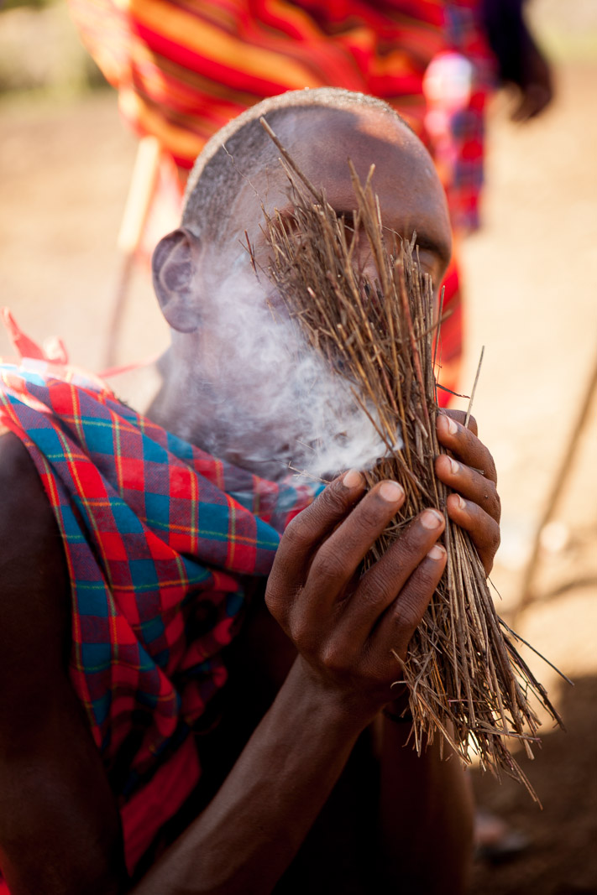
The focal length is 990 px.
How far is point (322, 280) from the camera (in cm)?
62.8
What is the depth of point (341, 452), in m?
0.68
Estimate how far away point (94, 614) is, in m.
0.68
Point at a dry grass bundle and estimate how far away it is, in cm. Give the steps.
Location: (403, 402)
Endpoints: (264, 122), (532, 793)
Size in pixels = √((532 - 264)² + (793 - 122)²) = 723 px
Real size ≈ 46.0 cm
Depth = focal length · real size / size in pixels = 990 · 46.0 / 723 = 63.0 cm
